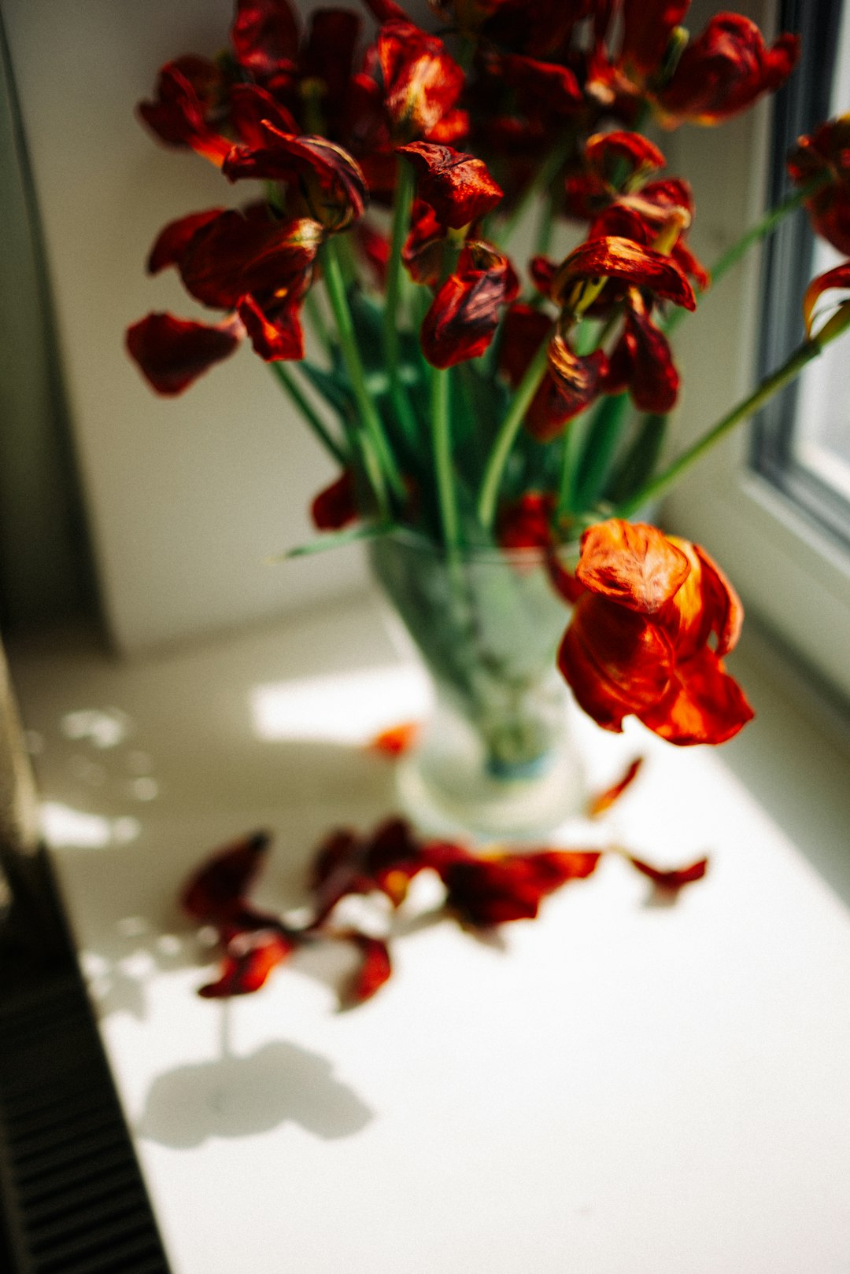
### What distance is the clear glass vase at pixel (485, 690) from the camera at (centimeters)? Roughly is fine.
Roughly 86 centimeters.

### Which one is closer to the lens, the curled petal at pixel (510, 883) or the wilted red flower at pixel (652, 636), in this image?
The wilted red flower.

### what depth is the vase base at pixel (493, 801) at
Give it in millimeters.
Roughly 918 millimeters.

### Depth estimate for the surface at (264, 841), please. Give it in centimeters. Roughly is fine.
Roughly 90 centimeters.

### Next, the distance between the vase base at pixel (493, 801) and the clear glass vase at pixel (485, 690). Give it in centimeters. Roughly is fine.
Roughly 8 centimeters.

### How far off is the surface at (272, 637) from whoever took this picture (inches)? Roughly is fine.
Roughly 41 inches.

